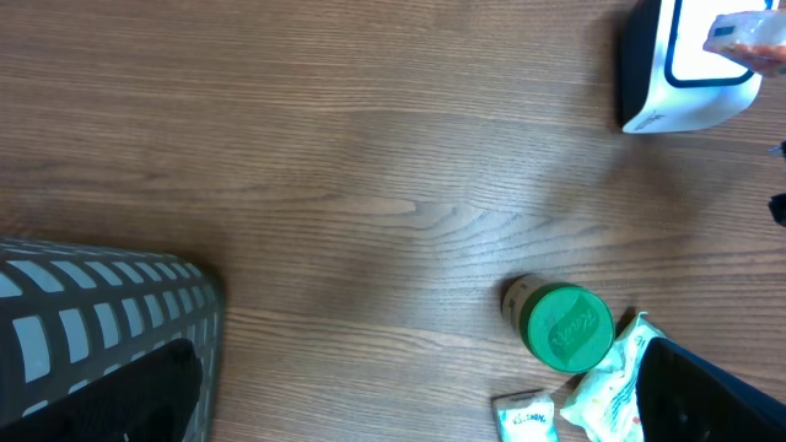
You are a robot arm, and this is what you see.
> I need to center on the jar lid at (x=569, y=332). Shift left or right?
Right.
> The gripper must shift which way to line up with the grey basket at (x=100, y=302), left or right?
Left.
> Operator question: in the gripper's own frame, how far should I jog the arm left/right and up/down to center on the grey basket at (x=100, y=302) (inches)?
5.9 in to the left; 2.1 in down.
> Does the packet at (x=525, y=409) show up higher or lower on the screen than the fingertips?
Lower.
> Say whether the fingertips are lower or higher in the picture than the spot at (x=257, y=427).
Higher.
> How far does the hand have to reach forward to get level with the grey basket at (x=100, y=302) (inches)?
3.6 in.
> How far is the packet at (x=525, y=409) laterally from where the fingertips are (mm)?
117 mm to the right.
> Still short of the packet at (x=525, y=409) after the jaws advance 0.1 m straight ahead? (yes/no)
Yes.
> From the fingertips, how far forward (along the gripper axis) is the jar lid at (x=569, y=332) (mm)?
160 mm.
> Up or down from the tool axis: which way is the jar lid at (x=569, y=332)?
Down.
